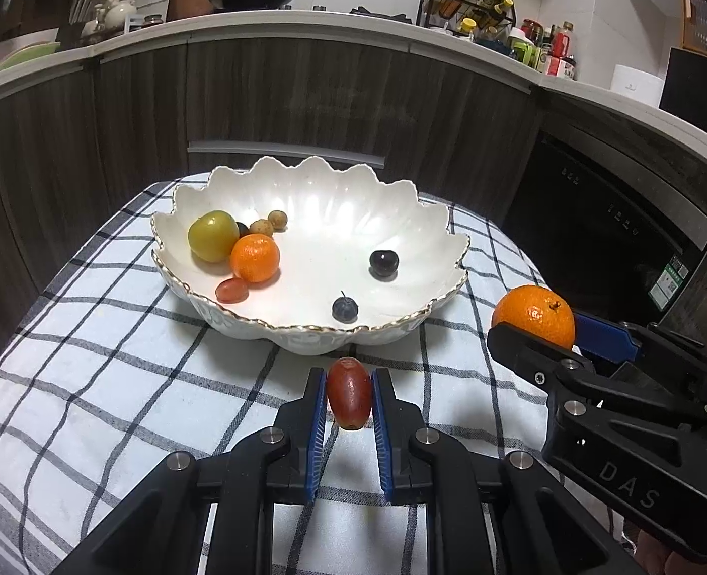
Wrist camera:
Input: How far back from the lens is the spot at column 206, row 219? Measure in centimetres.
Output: 24.5 cm.
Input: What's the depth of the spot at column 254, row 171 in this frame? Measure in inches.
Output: 13.4 in.
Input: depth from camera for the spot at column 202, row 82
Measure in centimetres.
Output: It's 63.3 cm away.
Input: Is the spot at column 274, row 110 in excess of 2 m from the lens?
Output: No.
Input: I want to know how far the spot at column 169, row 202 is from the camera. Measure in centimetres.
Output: 36.6 cm.
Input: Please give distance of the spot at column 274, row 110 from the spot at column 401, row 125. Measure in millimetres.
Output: About 339 mm.
